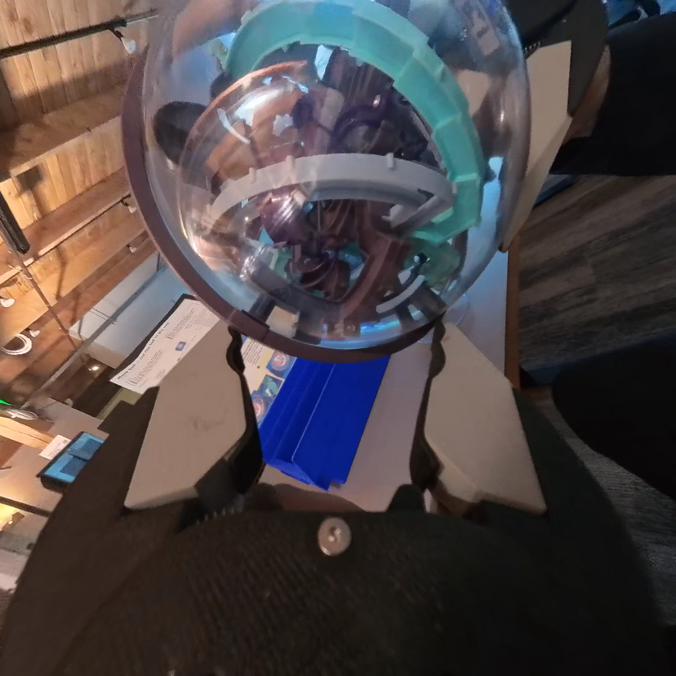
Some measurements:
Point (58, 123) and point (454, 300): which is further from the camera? Point (58, 123).
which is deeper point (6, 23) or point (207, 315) Point (6, 23).
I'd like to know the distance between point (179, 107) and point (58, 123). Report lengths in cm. Approx. 430.3 centimeters.
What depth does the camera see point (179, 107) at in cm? Approx. 7.8 centimeters.
